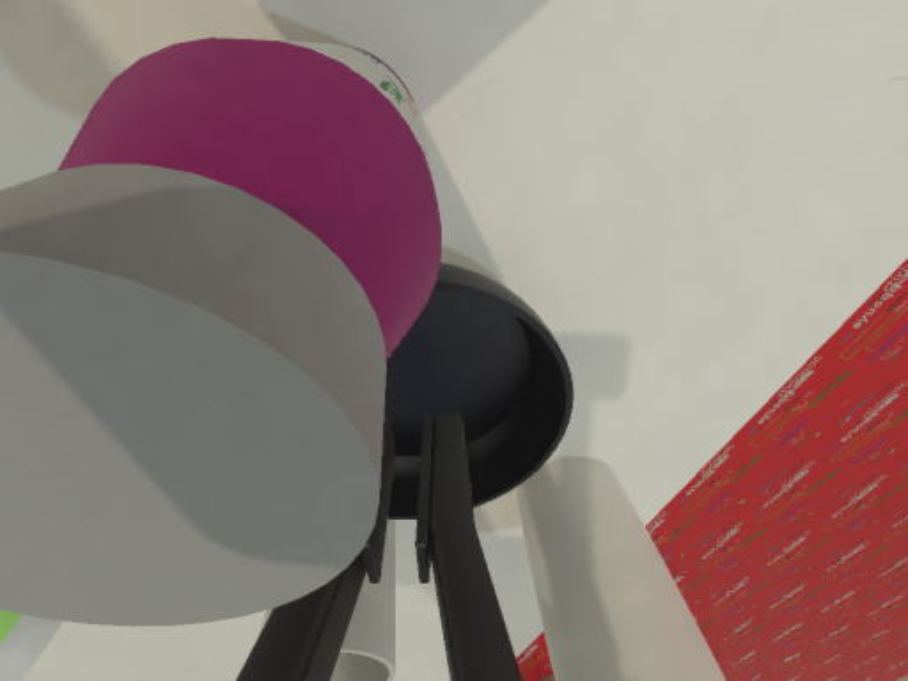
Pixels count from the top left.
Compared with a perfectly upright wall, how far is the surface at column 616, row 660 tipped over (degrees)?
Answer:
0°.
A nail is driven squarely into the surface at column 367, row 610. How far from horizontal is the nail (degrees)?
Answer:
1°.
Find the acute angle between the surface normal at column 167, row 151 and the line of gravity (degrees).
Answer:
71°.
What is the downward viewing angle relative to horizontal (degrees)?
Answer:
55°.
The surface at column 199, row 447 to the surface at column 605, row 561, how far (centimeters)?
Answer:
19.0 centimeters.
